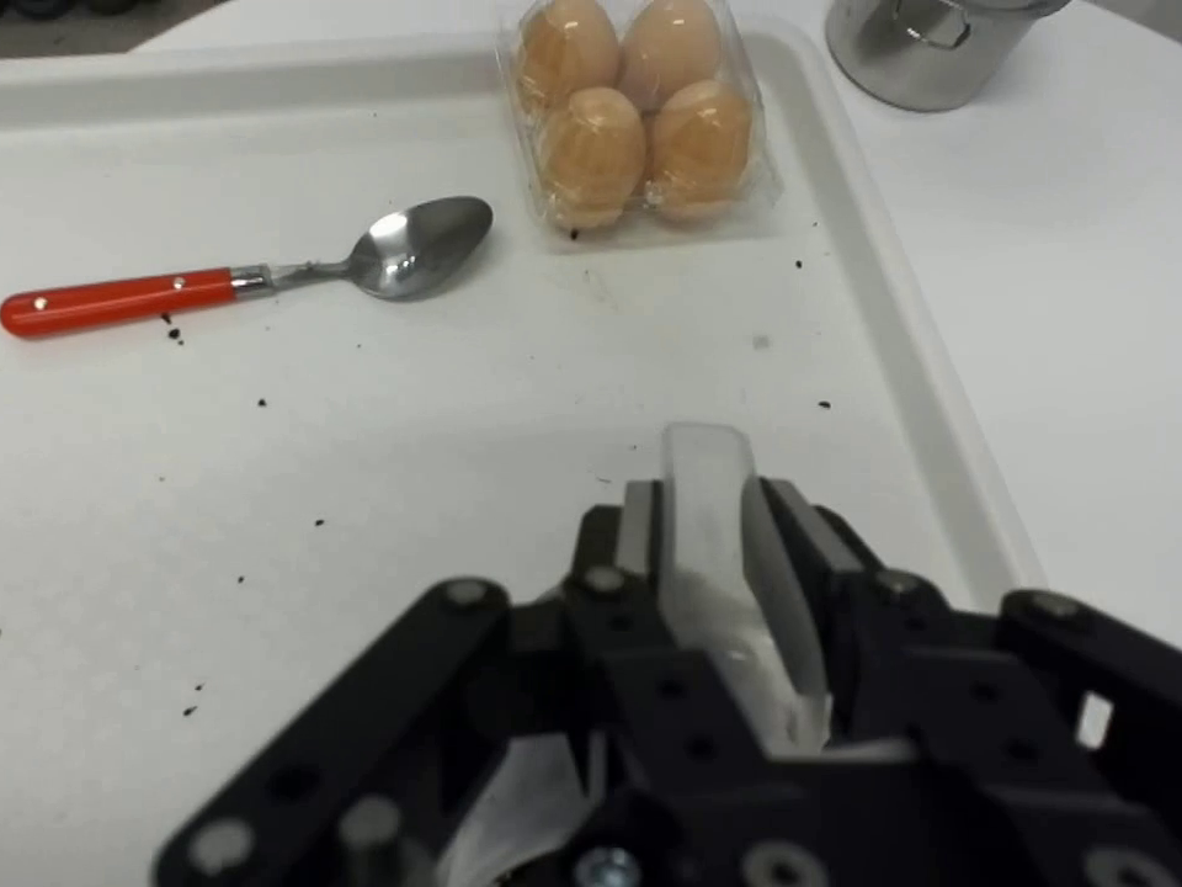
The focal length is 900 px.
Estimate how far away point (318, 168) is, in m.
0.394
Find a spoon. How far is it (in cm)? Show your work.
Position in the image: (419, 247)
Edge pixels: (27, 339), (487, 235)
Apparent size = √((487 − 27)² + (339 − 235)²) = 472 px
Actual size ≈ 18.2 cm
Distance from the camera = focal length × actual size / apparent size = 900 × 18.2 / 472 = 34.7 cm
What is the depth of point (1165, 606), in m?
0.372
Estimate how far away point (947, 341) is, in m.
0.409
